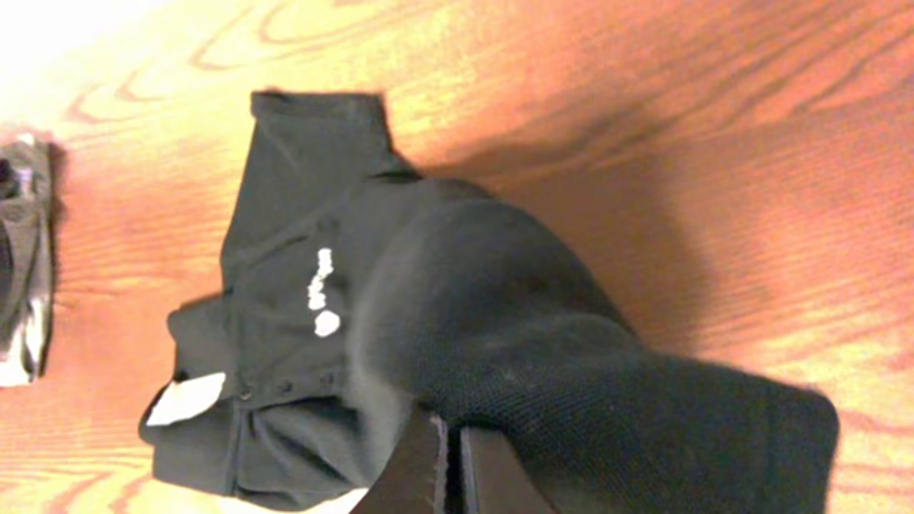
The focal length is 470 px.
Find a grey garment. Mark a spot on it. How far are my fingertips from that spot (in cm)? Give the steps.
Where the fingertips would meet: pixel (451, 425), depth: about 9.5 cm
Grey garment: pixel (26, 192), depth: about 54.9 cm
Ahead = object depth - fingertip depth = 54.9 - 9.5 = 45.4 cm
Right of the fingertips: about -50.9 cm
Down from the fingertips: about -11.0 cm
Straight-line distance = sqrt(ahead^2 + right^2 + down^2) = sqrt(45.4^2 + (-50.9)^2 + (-11.0)^2) = 69.1 cm
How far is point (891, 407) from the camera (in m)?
0.29
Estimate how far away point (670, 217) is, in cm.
34.4
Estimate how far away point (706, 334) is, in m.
0.33
